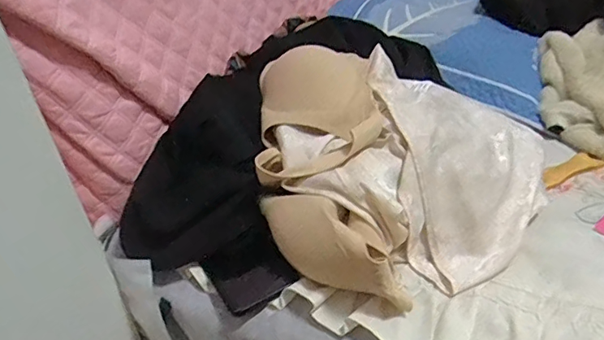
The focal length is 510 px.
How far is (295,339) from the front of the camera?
47.3 centimetres

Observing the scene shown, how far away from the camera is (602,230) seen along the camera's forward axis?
540mm

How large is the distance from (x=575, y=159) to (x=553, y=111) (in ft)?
0.279

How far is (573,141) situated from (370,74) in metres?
0.318

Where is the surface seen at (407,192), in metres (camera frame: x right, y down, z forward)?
(0.103, 0.022, 0.498)

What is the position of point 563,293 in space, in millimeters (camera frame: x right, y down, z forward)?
(244, 115, 476)

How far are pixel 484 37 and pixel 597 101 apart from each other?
0.195m

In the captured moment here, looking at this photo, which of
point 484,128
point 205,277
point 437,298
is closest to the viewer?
point 437,298

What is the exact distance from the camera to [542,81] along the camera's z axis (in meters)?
0.768

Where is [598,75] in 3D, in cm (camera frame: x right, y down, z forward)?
(43.8, -13.9, 75.0)

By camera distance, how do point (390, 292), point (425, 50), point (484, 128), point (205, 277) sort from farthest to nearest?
point (425, 50) > point (484, 128) > point (205, 277) > point (390, 292)

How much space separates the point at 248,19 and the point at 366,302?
1.655 feet

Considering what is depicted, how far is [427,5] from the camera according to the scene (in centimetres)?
90.6

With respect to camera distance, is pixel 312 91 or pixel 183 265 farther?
pixel 312 91

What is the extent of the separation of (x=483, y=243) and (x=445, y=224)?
0.042m

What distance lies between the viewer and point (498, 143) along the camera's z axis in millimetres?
572

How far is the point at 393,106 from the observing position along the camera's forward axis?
1.777ft

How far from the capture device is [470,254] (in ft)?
1.665

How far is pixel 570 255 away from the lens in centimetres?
52.0

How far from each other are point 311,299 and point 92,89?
1.084 ft

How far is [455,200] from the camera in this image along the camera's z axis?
1.670ft

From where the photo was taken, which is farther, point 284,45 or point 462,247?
point 284,45

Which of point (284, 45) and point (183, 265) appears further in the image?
point (284, 45)
